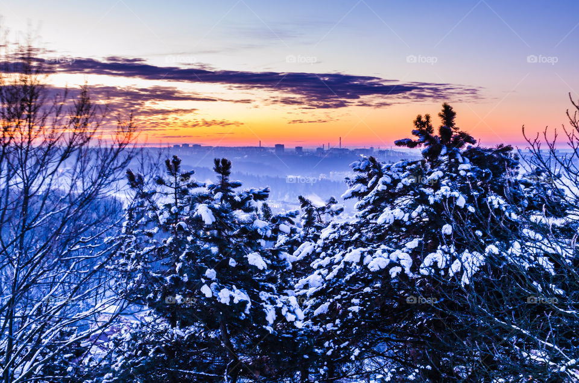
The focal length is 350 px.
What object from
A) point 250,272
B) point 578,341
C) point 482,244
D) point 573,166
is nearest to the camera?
point 573,166

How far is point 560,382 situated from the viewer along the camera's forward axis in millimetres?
5289

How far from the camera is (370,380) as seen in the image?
993 centimetres

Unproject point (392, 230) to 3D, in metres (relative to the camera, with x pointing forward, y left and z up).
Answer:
(10.50, -3.08, -1.16)

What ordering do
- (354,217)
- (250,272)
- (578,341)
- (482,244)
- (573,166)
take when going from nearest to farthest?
(573,166), (578,341), (482,244), (250,272), (354,217)

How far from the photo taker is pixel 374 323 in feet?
33.1

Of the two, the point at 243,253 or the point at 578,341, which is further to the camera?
the point at 243,253

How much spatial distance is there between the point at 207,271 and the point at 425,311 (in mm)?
6062

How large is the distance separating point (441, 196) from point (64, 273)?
784 cm

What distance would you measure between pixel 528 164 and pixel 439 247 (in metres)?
3.07

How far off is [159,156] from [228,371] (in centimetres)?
573

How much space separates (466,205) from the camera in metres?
8.46

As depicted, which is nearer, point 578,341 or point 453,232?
point 578,341

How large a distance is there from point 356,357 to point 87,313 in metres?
6.85

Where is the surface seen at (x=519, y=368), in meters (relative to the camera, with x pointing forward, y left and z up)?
(5.11, -3.33, -2.57)

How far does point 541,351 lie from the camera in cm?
477

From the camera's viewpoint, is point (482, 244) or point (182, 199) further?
point (182, 199)

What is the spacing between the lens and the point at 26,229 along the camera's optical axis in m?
4.82

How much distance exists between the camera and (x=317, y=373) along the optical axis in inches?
403

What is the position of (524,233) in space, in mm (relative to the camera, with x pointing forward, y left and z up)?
(6613, -4410, -787)

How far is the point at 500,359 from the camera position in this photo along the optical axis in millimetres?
5430

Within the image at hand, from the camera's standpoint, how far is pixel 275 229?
924 centimetres

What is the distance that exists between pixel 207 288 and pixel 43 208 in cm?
371
